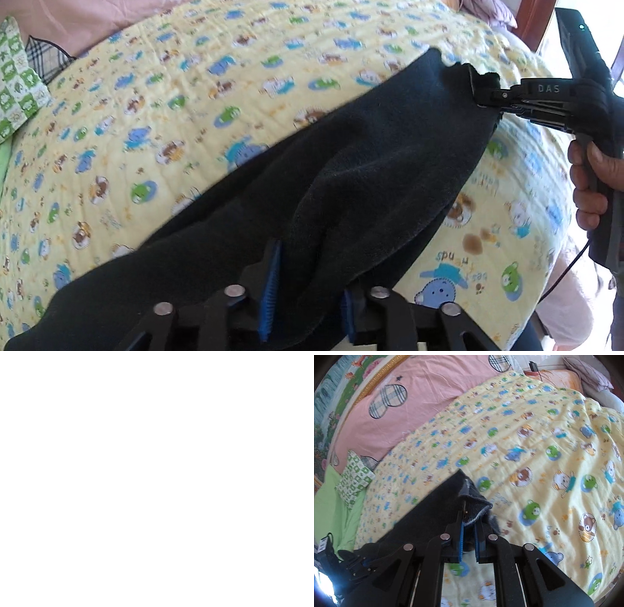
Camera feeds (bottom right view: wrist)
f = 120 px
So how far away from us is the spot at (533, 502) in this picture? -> The distance from the camera to the spot at (533, 502) is 116 millimeters.
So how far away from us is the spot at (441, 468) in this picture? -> The distance from the camera to the spot at (441, 468) is 249 millimeters.
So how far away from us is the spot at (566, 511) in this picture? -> The distance from the camera to the spot at (566, 511) is 87 millimeters.
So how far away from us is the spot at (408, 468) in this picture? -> The distance from the camera to the spot at (408, 468) is 348 millimeters.
